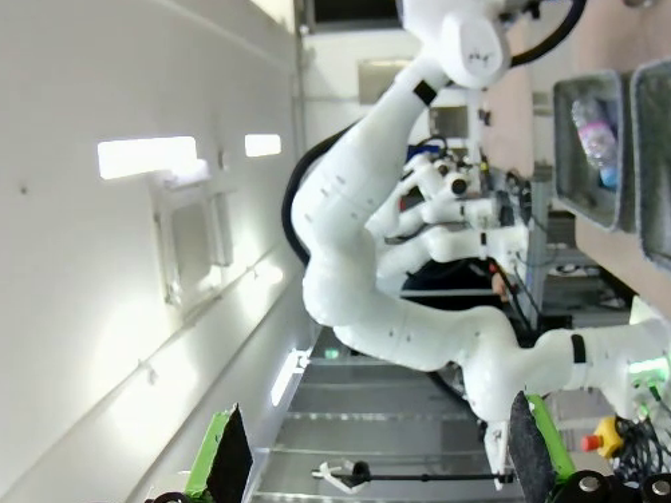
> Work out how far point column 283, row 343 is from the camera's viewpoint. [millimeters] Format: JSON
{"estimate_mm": 4540}
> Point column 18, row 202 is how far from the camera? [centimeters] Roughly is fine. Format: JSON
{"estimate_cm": 166}
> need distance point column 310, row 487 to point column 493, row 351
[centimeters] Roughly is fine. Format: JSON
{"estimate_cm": 379}
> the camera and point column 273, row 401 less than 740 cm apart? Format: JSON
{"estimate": true}
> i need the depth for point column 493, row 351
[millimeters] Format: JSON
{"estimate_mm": 754}
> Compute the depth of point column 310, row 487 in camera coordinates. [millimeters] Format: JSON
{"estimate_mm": 3985}
